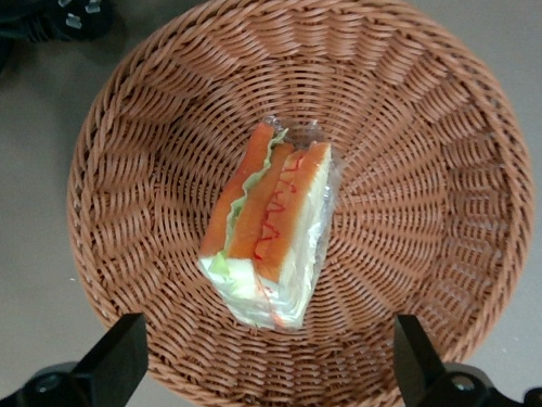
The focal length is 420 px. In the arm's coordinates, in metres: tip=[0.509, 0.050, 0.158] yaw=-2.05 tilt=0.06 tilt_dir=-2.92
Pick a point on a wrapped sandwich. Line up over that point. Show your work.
Wrapped sandwich: pixel (270, 225)
Spot straight below the gripper: (275, 290)
Error right in the picture ≈ -0.004 m
Error up in the picture ≈ 0.024 m
Picture right, in the arm's axes = (cos(yaw), sin(yaw)) = (cos(-2.05), sin(-2.05)) = (-0.461, -0.887)
Picture up, in the arm's axes = (-sin(yaw), cos(yaw)) = (0.887, -0.461)
Move = error right × picture right + error up × picture up = -0.004 × (-0.461, -0.887) + 0.024 × (0.887, -0.461) = (0.023, -0.008) m
Target = tip + move = (0.509, 0.050) + (0.023, -0.008) = (0.532, 0.042) m
Length of the move = √(0.023² + (-0.008)²) = 0.024 m
Lined up before moving (within 0.02 m)? 0.024 ≥ 0.02, so no
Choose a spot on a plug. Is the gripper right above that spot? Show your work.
Plug: pixel (59, 8)
Spot straight below the gripper: (275, 290)
Error right in the picture ≈ -0.131 m
Error up in the picture ≈ 0.140 m
Picture right, in the arm's axes = (cos(yaw), sin(yaw)) = (cos(-2.05), sin(-2.05)) = (-0.461, -0.887)
Picture up, in the arm's axes = (-sin(yaw), cos(yaw)) = (0.887, -0.461)
Move = error right × picture right + error up × picture up = -0.131 × (-0.461, -0.887) + 0.140 × (0.887, -0.461) = (0.185, 0.052) m
Target = tip + move = (0.509, 0.050) + (0.185, 0.052) = (0.694, 0.102) m
Length of the move = √(0.185² + 0.052²) = 0.192 m
Lined up (within 0.02 m)? 0.192 ≥ 0.02, so no
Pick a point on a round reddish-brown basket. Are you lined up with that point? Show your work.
Round reddish-brown basket: pixel (422, 116)
Spot straight below the gripper: (275, 290)
Error right in the picture ≈ 0.100 m
Error up in the picture ≈ 0.071 m
Picture right, in the arm's axes = (cos(yaw), sin(yaw)) = (cos(-2.05), sin(-2.05)) = (-0.461, -0.887)
Picture up, in the arm's axes = (-sin(yaw), cos(yaw)) = (0.887, -0.461)
Move = error right × picture right + error up × picture up = 0.100 × (-0.461, -0.887) + 0.071 × (0.887, -0.461) = (0.017, -0.121) m
Target = tip + move = (0.509, 0.050) + (0.017, -0.121) = (0.526, -0.071) m
Length of the move = √(0.017² + (-0.121)²) = 0.122 m
Lined up (within 0.02 m)? 0.122 ≥ 0.02, so no
